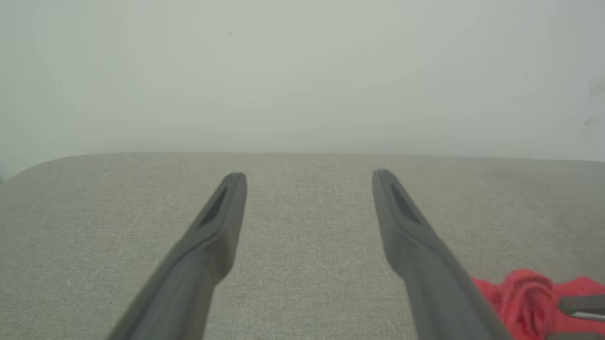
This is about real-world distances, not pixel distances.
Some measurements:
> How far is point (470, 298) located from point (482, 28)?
70.2 centimetres
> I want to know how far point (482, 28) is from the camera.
60.2 centimetres
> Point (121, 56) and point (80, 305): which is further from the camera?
Point (121, 56)
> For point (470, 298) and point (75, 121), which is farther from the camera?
Point (75, 121)
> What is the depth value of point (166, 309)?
6.4 centimetres
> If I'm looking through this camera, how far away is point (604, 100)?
69.5 centimetres
